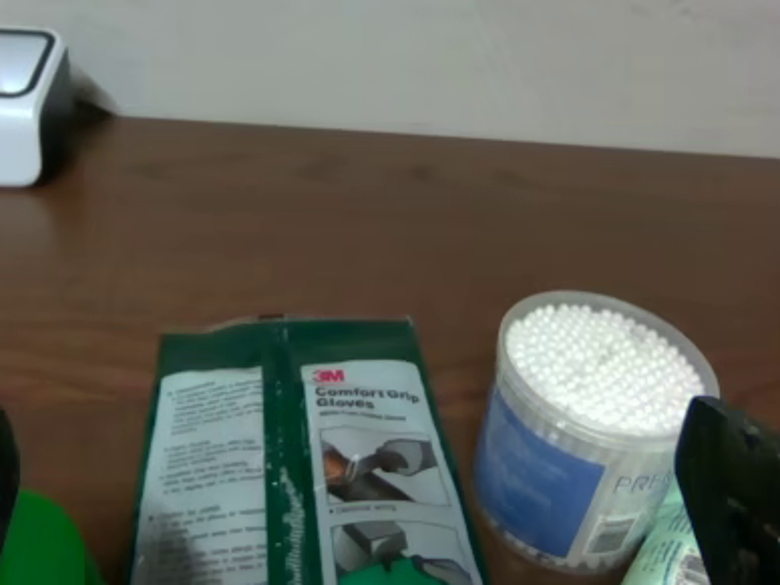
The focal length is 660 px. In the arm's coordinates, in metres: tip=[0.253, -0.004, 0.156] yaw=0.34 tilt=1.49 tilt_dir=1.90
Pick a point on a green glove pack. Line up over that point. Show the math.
Green glove pack: at (298, 493)
Spot straight below the gripper: below the picture
Offset right in the picture ≈ -0.008 m
Offset up in the picture ≈ 0.108 m
Picture right, in the arm's axes = (cos(yaw), sin(yaw)) = (cos(0.34), sin(0.34)) = (0.943, 0.333)
Picture up, in the arm's axes = (-sin(yaw), cos(yaw)) = (-0.333, 0.943)
Move = offset right × picture right + offset up × picture up = -0.008 × (0.943, 0.333) + 0.108 × (-0.333, 0.943) = (-0.044, 0.099) m
New position = tip + move = (0.253, -0.004) + (-0.044, 0.099) = (0.209, 0.095) m
Distance to move = √((-0.044)² + 0.099²) = 0.108 m
Already lined up (within 0.02 m)? 0.108 ≥ 0.02, so no
